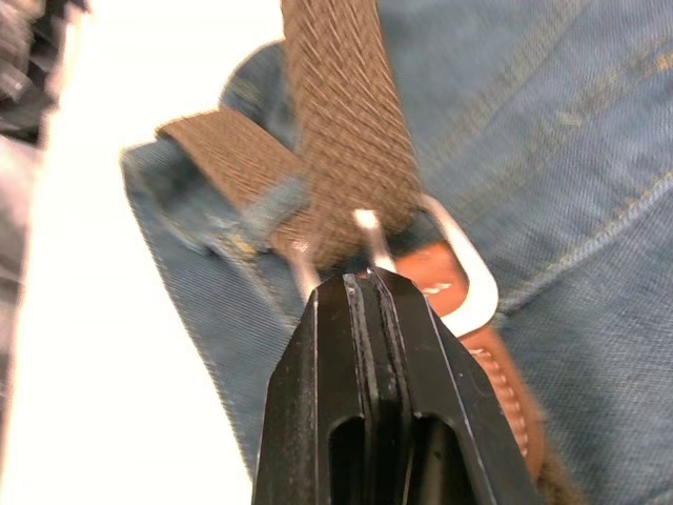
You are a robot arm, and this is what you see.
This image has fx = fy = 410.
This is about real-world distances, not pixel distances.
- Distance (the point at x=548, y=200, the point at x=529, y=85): 5.9 cm
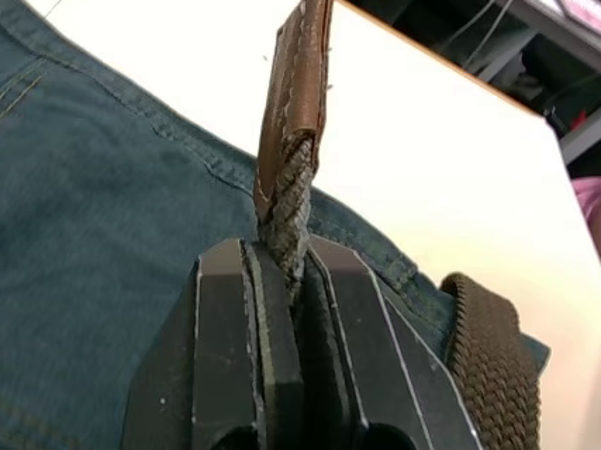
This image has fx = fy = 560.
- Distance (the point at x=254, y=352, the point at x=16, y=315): 14.0 cm
